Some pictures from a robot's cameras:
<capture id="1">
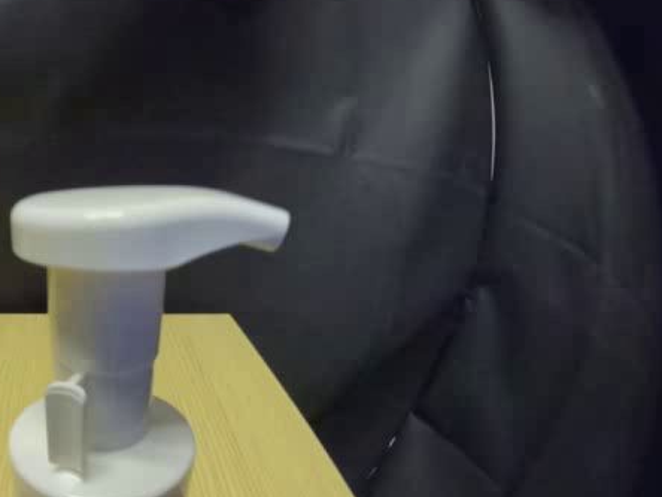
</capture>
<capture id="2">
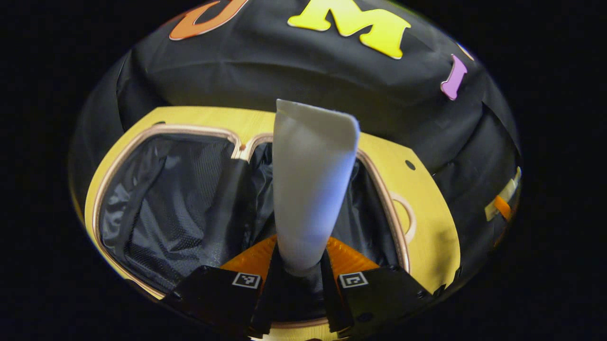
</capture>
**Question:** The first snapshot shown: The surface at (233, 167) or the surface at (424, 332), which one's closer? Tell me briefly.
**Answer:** The surface at (233, 167) is nearer.

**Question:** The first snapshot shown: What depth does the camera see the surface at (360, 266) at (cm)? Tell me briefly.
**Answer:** Roughly 69.2 cm from the viewpoint.

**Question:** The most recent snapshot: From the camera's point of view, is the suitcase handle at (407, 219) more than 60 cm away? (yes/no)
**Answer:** no

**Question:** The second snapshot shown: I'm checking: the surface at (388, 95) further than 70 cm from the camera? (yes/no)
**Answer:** no

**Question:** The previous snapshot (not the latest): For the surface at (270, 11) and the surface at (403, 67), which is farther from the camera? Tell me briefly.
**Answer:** The surface at (403, 67) is the more distant one.

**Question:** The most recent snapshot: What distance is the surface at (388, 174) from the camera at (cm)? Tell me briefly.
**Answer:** It's 36.9 cm away.

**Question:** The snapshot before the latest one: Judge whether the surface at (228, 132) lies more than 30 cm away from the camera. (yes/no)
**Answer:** yes

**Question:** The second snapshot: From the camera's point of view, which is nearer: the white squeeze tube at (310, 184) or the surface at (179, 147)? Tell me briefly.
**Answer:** Closer: the white squeeze tube at (310, 184)

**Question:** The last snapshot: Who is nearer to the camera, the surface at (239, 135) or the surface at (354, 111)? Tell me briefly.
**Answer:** The surface at (239, 135), by the look of it.

